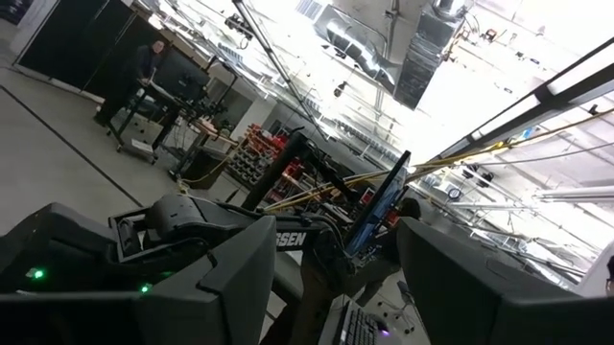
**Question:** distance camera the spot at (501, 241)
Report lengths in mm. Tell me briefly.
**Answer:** Measured from the camera, the spot at (501, 241) is 4693 millimeters away.

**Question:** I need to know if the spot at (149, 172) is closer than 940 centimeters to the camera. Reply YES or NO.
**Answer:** YES.

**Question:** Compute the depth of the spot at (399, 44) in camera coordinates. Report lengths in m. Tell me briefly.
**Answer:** The distance from the camera to the spot at (399, 44) is 3.603 meters.

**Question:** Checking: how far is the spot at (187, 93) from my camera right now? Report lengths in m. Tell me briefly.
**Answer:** The range from the camera to the spot at (187, 93) is 4.196 meters.

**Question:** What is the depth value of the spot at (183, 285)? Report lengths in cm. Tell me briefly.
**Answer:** The estimated depth of the spot at (183, 285) from the camera is 6.1 centimeters.

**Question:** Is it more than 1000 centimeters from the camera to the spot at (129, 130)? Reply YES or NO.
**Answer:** NO.

